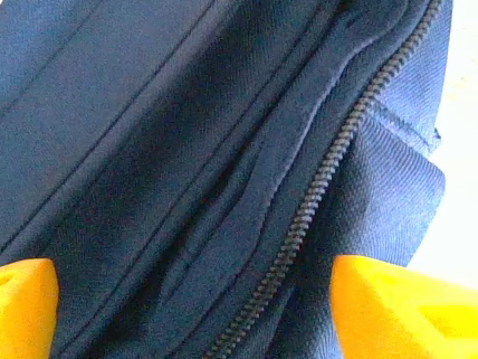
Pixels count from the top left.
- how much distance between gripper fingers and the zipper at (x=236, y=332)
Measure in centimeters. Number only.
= 1.5
